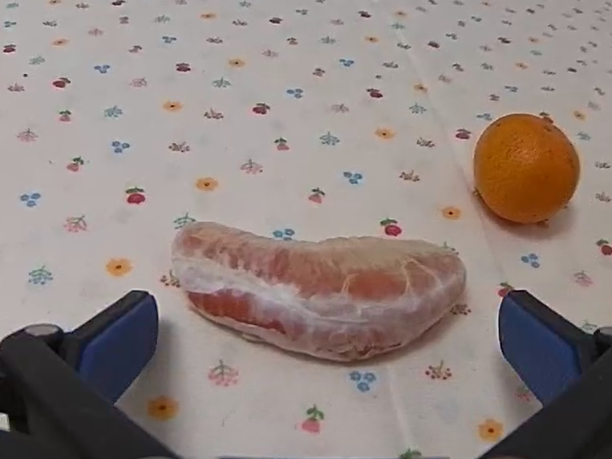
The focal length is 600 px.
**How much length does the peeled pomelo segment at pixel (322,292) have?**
0.080m

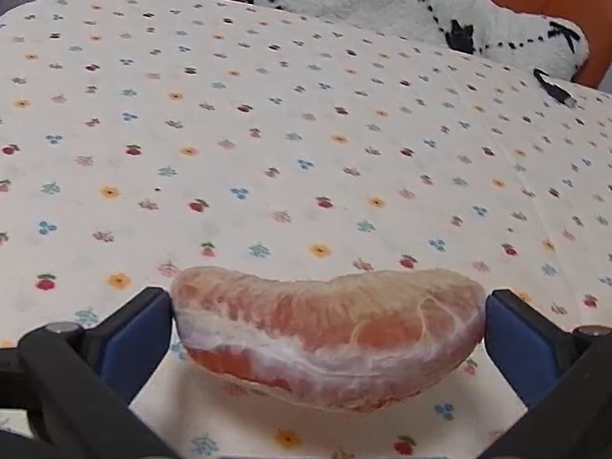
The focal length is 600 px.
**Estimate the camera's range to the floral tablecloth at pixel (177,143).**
0.270m

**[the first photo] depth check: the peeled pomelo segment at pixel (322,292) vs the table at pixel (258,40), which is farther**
The table

